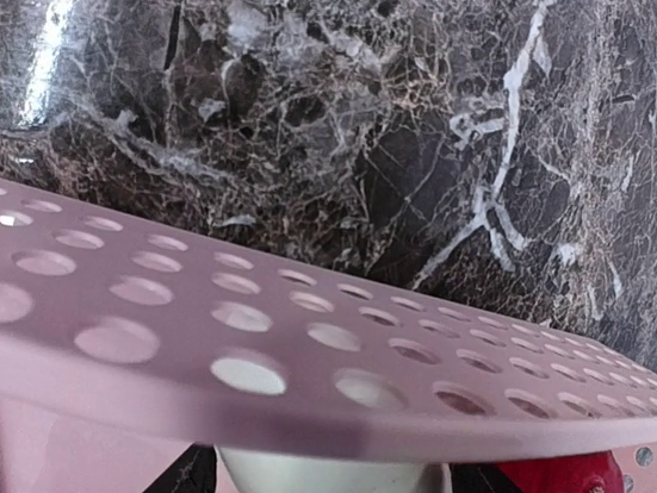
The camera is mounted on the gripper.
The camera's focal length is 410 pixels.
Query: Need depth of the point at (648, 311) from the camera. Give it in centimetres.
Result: Close to 17 centimetres.
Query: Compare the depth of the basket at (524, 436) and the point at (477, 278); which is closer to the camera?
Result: That's the basket at (524, 436).
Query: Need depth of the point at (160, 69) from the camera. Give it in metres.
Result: Depth: 0.09 metres.
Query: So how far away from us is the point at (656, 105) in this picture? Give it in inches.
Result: 5 inches.
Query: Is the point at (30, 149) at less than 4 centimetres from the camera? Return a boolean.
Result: False
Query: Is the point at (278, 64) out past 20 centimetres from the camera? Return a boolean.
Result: False
